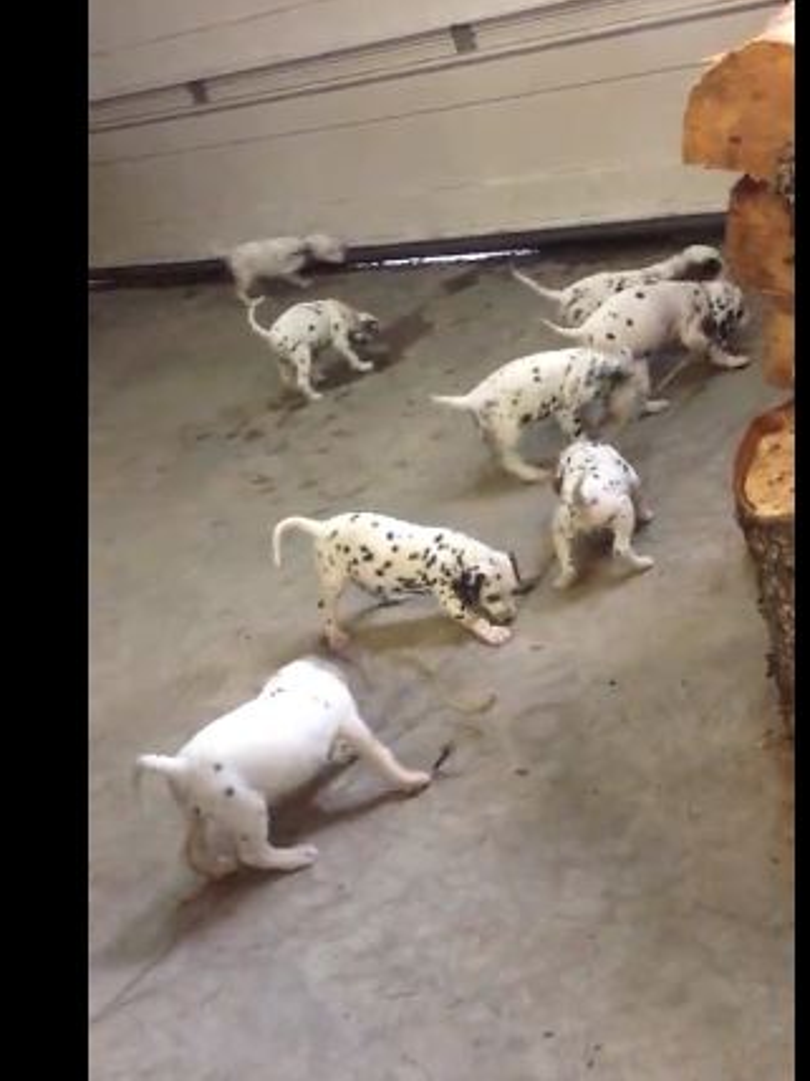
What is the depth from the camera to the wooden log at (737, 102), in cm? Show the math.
Opposite edges: (781, 6), (776, 178)
Real span across the line of sight ≈ 25.9 cm
Apparent span = √((781 − 776)² + (178 − 6)²) = 172 px
Focal length ≈ 1450 px
Depth = focal length × real span ÷ apparent span = 1450 × 25.9 ÷ 172 = 218.3 cm
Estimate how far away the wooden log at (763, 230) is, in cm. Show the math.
Opposite edges: (759, 179), (759, 296)
Real span across the line of sight ≈ 18.5 cm
Apparent span = 296 − 179 = 117 px
Depth = focal length × real span ÷ apparent span = 1450 × 18.5 ÷ 117 = 229.3 cm
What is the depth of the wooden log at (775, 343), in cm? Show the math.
Opposite edges: (777, 297), (777, 388)
Real span across the line of sight ≈ 14.6 cm
Apparent span = 388 − 297 = 91 px
Depth = focal length × real span ÷ apparent span = 1450 × 14.6 ÷ 91 = 232.6 cm
